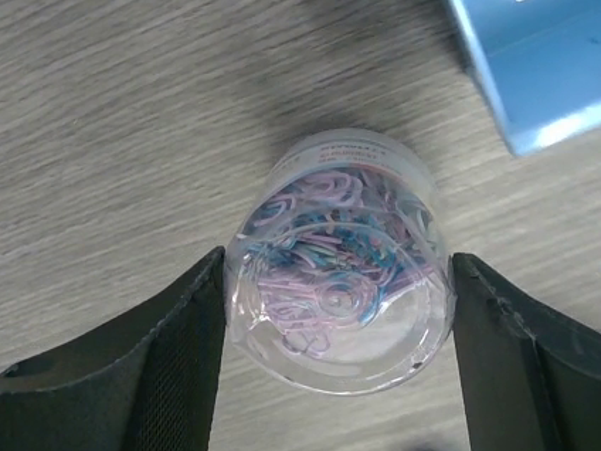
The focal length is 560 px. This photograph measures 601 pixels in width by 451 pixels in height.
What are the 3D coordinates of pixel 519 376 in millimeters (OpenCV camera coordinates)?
(33, 23, 82)

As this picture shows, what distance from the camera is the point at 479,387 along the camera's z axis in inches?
4.20

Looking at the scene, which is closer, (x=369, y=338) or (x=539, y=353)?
(x=539, y=353)

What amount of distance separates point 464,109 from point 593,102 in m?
0.08

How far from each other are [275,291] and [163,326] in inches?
1.51

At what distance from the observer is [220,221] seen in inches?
8.08

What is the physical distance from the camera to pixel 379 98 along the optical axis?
0.18 meters

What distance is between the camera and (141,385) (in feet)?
0.26

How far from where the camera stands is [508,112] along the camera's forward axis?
11.6cm

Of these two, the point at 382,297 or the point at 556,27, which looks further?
the point at 556,27

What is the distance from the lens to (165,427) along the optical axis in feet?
0.30

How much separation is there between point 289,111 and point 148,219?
0.07 m

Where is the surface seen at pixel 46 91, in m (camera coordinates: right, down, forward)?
(-0.084, -0.045, 0.191)

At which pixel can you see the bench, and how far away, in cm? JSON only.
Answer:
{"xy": [74, 60], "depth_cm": 18.6}

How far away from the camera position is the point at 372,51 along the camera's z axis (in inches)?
6.83

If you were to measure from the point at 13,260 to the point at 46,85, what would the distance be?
7.1 centimetres

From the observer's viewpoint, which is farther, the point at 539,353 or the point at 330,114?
the point at 330,114

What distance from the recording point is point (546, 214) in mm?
191
